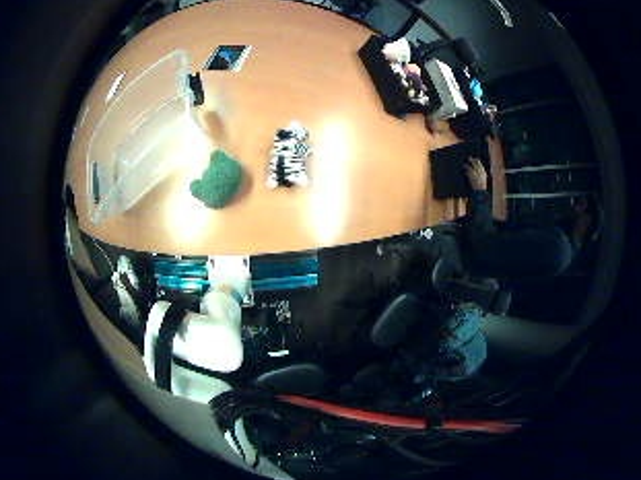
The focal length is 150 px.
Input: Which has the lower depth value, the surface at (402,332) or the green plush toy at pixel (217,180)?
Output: When the surface at (402,332) and the green plush toy at pixel (217,180) are compared by distance to the camera, the closer is the green plush toy at pixel (217,180).
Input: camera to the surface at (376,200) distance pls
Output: The camera is separated from the surface at (376,200) by 551 mm.
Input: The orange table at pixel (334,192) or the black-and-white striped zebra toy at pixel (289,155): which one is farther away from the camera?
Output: For the orange table at pixel (334,192) versus the black-and-white striped zebra toy at pixel (289,155), the deeper object is the orange table.
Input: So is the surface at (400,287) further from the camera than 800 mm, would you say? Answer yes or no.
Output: yes
